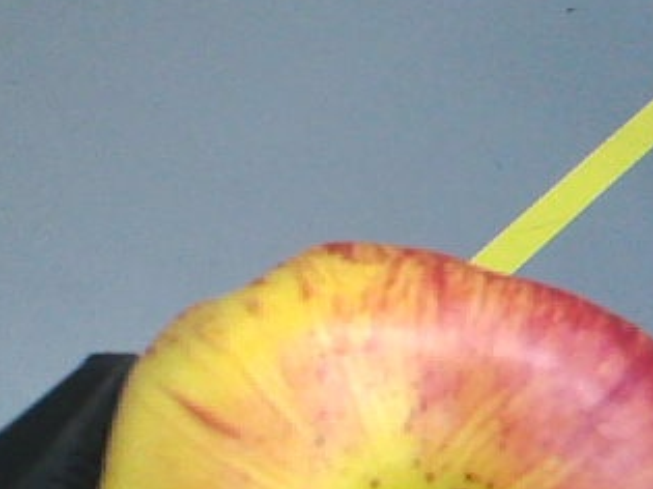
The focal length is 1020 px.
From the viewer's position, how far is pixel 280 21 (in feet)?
5.295

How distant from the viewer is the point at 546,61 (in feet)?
4.837

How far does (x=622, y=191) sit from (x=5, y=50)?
994 mm

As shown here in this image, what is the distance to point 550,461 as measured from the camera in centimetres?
9.4

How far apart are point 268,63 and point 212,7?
17.0cm

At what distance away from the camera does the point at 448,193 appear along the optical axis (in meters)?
1.373

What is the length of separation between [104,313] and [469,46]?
64.9cm

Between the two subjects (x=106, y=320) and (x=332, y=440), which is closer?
(x=332, y=440)

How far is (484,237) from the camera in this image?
1325 millimetres

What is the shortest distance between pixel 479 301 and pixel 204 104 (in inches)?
57.86

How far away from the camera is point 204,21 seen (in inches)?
64.63

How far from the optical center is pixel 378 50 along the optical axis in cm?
154.5

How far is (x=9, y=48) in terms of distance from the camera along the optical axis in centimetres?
167.4

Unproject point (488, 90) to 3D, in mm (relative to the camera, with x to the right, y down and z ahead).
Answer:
(234, -224, 1463)

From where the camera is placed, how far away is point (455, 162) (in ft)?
4.594

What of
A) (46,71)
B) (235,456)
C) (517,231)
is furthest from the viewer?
(46,71)

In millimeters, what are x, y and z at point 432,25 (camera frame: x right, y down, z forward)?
(162, -338, 1554)

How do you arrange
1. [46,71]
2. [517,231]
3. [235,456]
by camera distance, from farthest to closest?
[46,71] → [517,231] → [235,456]

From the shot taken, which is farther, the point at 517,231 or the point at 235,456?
the point at 517,231

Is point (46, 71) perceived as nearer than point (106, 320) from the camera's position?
No

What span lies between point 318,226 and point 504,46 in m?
0.409

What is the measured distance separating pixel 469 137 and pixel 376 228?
19.6 cm

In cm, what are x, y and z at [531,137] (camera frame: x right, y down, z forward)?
(28.4, -14.8, 140.2)
